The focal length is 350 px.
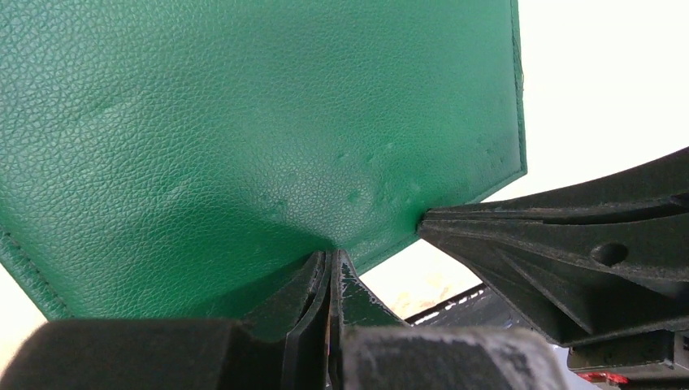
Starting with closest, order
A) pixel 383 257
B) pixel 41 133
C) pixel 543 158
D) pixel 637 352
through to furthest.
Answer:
pixel 41 133
pixel 637 352
pixel 383 257
pixel 543 158

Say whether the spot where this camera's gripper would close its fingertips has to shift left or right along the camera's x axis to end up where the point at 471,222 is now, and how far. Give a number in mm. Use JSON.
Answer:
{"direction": "right", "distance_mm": 59}

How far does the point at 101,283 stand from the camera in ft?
0.352

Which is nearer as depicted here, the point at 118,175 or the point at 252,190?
the point at 118,175

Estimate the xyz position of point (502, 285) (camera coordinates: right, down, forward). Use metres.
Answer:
(0.069, 0.039, 0.156)

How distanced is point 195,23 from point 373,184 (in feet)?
0.286

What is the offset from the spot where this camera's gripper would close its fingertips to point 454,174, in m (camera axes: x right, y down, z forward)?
(0.061, -0.037, 0.028)

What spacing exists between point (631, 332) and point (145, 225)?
0.164 meters

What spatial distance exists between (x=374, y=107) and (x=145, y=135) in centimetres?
8.3

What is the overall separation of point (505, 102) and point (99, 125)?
7.01 inches

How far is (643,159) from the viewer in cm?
49.7

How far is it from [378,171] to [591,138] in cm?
38.0

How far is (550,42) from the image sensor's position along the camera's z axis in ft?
1.083

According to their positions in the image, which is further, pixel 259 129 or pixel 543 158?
pixel 543 158

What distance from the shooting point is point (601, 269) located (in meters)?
0.108

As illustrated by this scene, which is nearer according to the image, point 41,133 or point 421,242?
point 41,133

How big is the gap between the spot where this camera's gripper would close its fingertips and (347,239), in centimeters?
1.0

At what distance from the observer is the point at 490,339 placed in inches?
1.27

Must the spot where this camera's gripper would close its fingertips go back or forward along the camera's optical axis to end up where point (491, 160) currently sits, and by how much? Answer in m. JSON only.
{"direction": "forward", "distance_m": 0.040}

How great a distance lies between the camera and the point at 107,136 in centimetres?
9.9

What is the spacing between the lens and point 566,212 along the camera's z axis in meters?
0.124

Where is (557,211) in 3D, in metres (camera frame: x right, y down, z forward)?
(0.076, 0.005, 0.126)

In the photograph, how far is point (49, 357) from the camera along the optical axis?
31 millimetres

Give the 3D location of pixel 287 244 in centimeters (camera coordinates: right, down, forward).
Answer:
(-2.4, 1.8, 13.7)

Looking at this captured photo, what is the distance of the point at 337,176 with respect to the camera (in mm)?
141

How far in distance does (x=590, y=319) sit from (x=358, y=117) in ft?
0.388

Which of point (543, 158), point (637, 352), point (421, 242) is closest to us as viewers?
point (637, 352)
